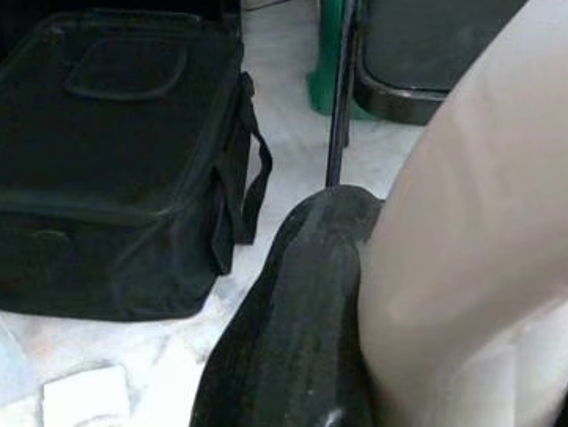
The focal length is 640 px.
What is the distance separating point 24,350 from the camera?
0.882 m

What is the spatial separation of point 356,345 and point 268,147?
3.630ft

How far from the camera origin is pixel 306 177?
110.6cm

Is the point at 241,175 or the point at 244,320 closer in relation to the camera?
the point at 244,320

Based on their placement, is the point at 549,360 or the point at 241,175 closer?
the point at 549,360

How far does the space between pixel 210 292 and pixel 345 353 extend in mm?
900

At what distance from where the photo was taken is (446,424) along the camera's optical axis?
0.201 ft

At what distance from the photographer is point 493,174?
2.43 inches

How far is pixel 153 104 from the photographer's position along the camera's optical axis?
0.884 meters

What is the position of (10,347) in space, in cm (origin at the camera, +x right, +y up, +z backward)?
(-36.4, -17.8, -88.6)

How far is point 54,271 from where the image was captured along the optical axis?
33.10 inches

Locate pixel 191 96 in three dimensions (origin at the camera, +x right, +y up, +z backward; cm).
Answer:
(-12.8, 16.3, -89.6)

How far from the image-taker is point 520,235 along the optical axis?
0.059 meters

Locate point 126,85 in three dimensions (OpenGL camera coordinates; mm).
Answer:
(-220, 180, -911)

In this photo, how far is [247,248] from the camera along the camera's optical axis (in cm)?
100.5

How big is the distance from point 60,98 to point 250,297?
886 millimetres

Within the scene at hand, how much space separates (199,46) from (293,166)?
10.45 inches

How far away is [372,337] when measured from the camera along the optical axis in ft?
0.198

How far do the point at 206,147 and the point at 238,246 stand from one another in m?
0.228

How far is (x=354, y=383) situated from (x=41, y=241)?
0.805m
